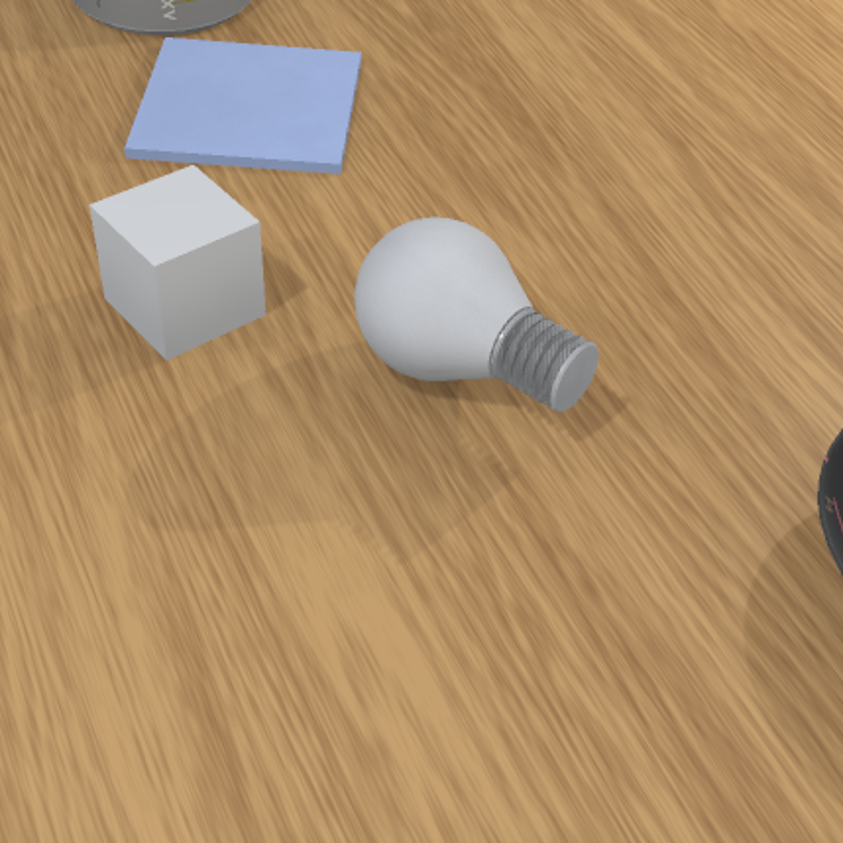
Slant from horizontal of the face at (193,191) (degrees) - 0 degrees
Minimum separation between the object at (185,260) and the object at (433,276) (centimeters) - 3.6 centimetres
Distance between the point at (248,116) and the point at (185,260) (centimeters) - 14.1 centimetres
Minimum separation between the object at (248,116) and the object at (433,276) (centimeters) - 9.0 centimetres
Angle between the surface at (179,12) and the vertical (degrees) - 0 degrees
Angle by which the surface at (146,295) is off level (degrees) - 90 degrees
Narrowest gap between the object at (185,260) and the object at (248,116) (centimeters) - 5.9 centimetres
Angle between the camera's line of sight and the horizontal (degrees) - 44 degrees
